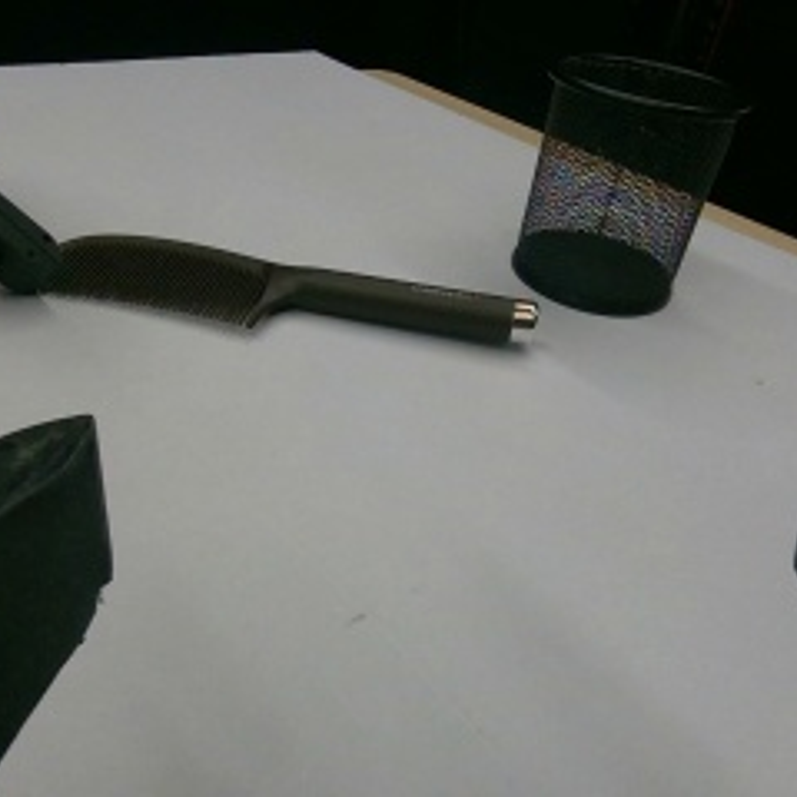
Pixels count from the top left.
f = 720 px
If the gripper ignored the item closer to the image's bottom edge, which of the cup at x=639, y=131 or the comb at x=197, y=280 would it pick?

the cup

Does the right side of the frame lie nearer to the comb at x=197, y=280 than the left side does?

no

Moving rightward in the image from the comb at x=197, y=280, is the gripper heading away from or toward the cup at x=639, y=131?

toward

